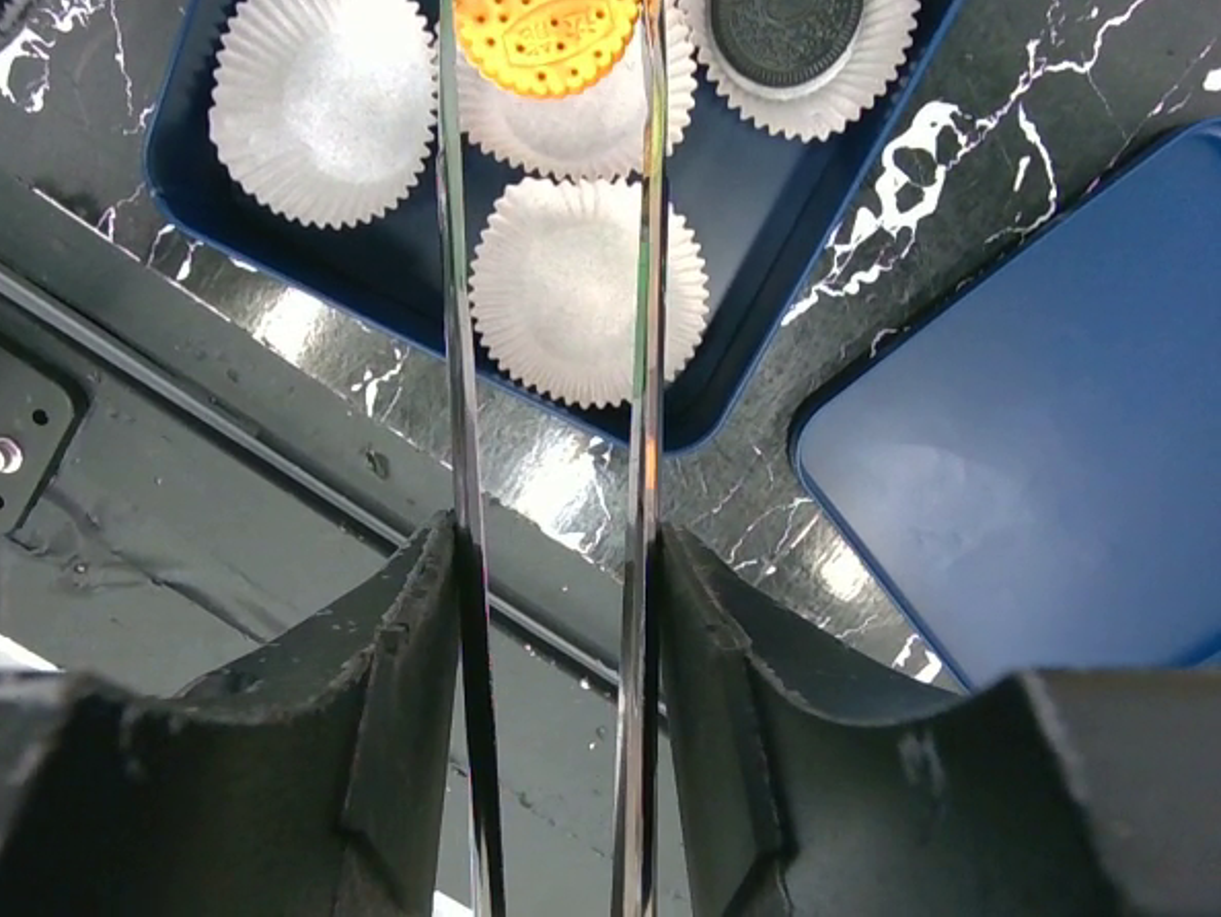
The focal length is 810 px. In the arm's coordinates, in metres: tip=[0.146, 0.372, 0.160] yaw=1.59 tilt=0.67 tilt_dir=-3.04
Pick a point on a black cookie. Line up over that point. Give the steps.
Black cookie: pixel (786, 11)
Where the gripper would land: (586, 431)
Offset right in the picture ≈ 0.060 m
Offset up in the picture ≈ 0.126 m
Picture right, in the arm's axes = (cos(yaw), sin(yaw)) = (cos(1.59), sin(1.59)) = (-0.019, 1.000)
Picture up, in the arm's axes = (-sin(yaw), cos(yaw)) = (-1.000, -0.019)
Move = offset right × picture right + offset up × picture up = 0.060 × (-0.019, 1.000) + 0.126 × (-1.000, -0.019) = (-0.127, 0.058) m
Target = tip + move = (0.146, 0.372) + (-0.127, 0.058) = (0.019, 0.430) m
Distance to move = √((-0.127)² + 0.058²) = 0.140 m
Lined up already (within 0.02 m)? 0.140 ≥ 0.02, so no
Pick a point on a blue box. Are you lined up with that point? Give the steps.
Blue box: pixel (726, 404)
Where the gripper would land: (586, 431)
Offset right in the picture ≈ 0.041 m
Offset up in the picture ≈ 0.010 m
Picture right, in the arm's axes = (cos(yaw), sin(yaw)) = (cos(1.59), sin(1.59)) = (-0.019, 1.000)
Picture up, in the arm's axes = (-sin(yaw), cos(yaw)) = (-1.000, -0.019)
Move = offset right × picture right + offset up × picture up = 0.041 × (-0.019, 1.000) + 0.010 × (-1.000, -0.019) = (-0.011, 0.041) m
Target = tip + move = (0.146, 0.372) + (-0.011, 0.041) = (0.135, 0.413) m
Distance to move = √((-0.011)² + 0.041²) = 0.042 m
Lined up (within 0.02 m)? 0.042 ≥ 0.02, so no
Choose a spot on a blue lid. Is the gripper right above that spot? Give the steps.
Blue lid: pixel (1018, 486)
Where the gripper would land: (586, 431)
Offset right in the picture ≈ 0.156 m
Offset up in the picture ≈ -0.031 m
Picture right, in the arm's axes = (cos(yaw), sin(yaw)) = (cos(1.59), sin(1.59)) = (-0.019, 1.000)
Picture up, in the arm's axes = (-sin(yaw), cos(yaw)) = (-1.000, -0.019)
Move = offset right × picture right + offset up × picture up = 0.156 × (-0.019, 1.000) + (-0.031) × (-1.000, -0.019) = (0.028, 0.157) m
Target = tip + move = (0.146, 0.372) + (0.028, 0.157) = (0.174, 0.529) m
Distance to move = √(0.028² + 0.157²) = 0.159 m
Lined up (within 0.02 m)? 0.159 ≥ 0.02, so no
